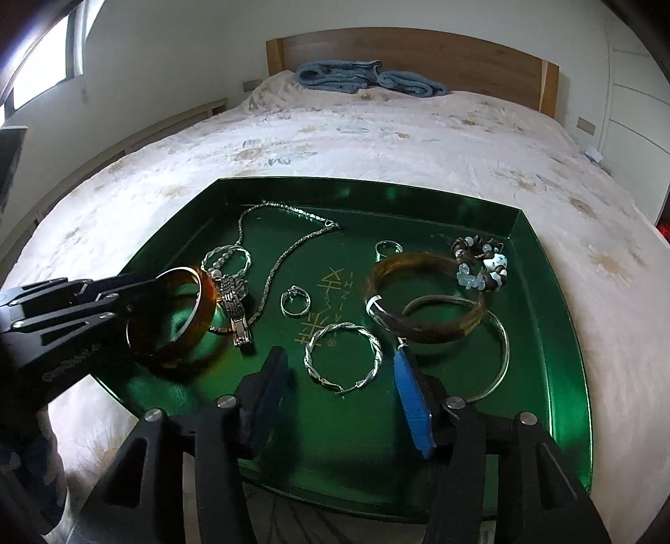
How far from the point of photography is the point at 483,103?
2.687ft

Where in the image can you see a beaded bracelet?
(482,264)

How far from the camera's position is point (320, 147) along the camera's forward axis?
383mm

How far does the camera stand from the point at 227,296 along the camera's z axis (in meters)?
0.147

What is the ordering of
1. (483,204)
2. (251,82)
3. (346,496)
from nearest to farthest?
(346,496)
(483,204)
(251,82)

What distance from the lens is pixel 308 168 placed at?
312mm

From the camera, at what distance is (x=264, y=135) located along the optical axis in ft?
1.645

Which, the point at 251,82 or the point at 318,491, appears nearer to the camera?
the point at 318,491

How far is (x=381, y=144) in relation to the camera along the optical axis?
0.388 meters

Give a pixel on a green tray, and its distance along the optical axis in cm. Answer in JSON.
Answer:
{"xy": [540, 260], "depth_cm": 14.4}

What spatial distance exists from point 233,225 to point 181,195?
15.5cm

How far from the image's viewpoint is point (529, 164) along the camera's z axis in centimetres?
36.9

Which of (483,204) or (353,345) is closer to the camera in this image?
(353,345)

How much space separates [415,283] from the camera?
0.538 feet

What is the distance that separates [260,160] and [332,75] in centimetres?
102.9

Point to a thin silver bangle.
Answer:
(501,347)

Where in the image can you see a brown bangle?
(423, 335)

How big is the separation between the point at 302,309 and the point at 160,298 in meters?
0.104

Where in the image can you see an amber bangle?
(201, 310)

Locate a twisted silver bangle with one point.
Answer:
(375, 341)

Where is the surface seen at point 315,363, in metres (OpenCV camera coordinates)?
(-0.013, 0.040, 0.128)

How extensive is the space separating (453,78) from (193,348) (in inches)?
65.09

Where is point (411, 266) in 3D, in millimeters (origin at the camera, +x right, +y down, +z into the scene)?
(48, -13, 172)
